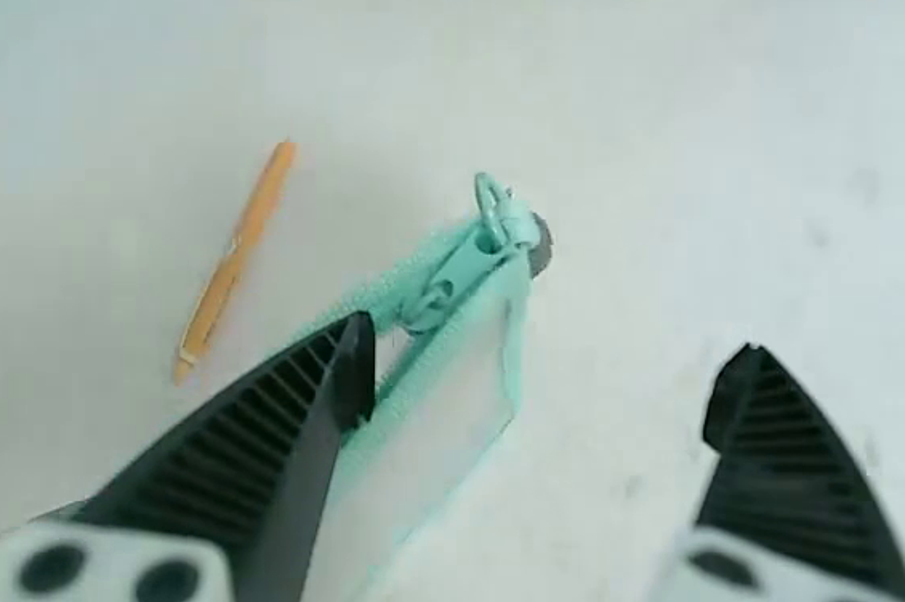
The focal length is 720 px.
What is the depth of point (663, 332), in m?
0.338
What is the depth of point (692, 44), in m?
0.387
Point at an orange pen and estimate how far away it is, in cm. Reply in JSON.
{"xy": [236, 258], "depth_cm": 37.3}
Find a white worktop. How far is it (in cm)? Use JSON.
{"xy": [74, 28], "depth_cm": 44.0}
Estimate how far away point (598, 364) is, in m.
0.336
